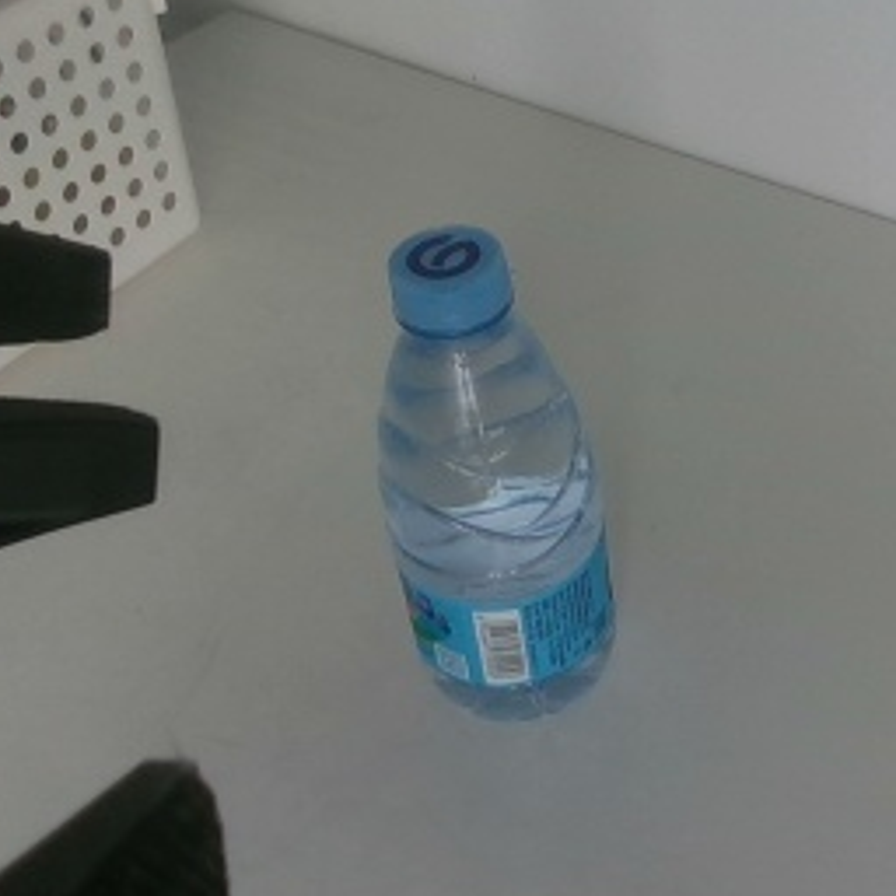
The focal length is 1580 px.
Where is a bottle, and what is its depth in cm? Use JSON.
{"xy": [488, 456], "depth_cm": 42.7}
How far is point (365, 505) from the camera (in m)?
0.587
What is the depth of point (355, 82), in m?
0.836
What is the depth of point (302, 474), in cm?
60.3
